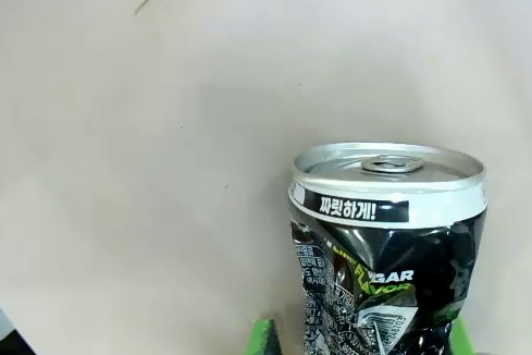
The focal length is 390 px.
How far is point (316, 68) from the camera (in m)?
0.122
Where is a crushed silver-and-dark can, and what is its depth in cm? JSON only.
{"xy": [388, 215], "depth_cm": 9.0}
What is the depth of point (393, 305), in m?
0.101
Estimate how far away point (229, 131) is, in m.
0.134
